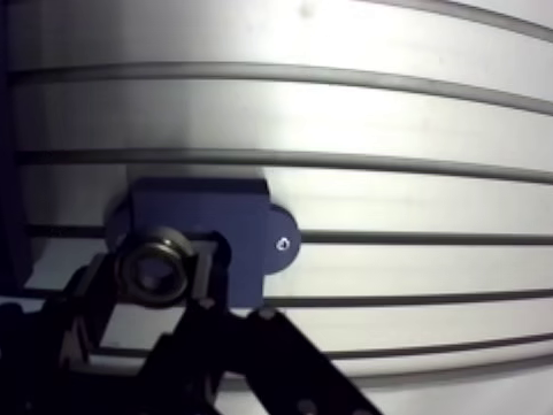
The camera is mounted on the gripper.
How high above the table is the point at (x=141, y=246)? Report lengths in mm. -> 95mm
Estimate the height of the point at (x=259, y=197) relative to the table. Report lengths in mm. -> 25mm
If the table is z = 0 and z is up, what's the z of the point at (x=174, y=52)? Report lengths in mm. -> 0mm
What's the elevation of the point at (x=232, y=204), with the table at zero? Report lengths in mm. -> 25mm
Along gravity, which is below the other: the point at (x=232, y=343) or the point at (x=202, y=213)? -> The point at (x=202, y=213)
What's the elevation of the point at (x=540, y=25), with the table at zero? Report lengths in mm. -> 0mm
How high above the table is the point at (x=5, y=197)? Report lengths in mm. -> 20mm
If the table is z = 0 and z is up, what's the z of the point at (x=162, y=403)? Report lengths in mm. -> 183mm
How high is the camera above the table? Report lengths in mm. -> 244mm
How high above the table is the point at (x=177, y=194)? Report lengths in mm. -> 24mm
